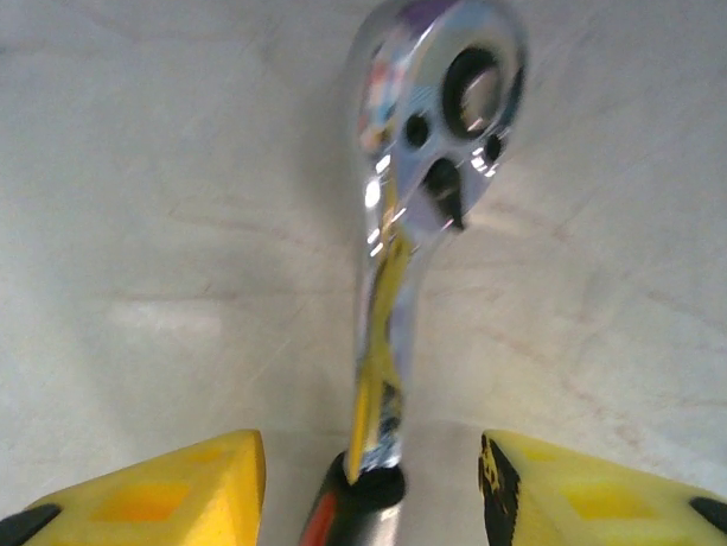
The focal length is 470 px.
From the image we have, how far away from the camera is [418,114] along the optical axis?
6.8cm

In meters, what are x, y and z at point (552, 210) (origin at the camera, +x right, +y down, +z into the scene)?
(0.036, -0.012, 0.088)

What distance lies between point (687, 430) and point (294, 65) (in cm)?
11.0

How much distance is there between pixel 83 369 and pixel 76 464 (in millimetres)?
26

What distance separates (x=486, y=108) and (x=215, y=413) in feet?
0.274

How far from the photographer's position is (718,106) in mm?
82

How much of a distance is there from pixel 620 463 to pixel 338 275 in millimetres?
76

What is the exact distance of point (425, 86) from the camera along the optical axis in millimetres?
67

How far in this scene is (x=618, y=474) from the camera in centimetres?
7.0

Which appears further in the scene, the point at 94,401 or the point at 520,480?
the point at 94,401

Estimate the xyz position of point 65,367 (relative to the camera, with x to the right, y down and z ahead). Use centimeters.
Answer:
(-6.6, 2.1, 10.2)

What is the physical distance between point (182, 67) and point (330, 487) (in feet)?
0.281

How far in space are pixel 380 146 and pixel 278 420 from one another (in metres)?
0.066

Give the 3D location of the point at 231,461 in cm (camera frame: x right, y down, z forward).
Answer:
(-2.2, 3.1, 7.6)

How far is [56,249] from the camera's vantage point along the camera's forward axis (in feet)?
0.311

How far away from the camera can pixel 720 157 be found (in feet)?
0.277

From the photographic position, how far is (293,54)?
83 millimetres

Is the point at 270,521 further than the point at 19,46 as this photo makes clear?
Yes

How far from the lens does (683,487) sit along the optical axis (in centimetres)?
6.5

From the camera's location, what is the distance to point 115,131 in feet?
0.288

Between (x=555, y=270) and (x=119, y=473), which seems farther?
(x=555, y=270)
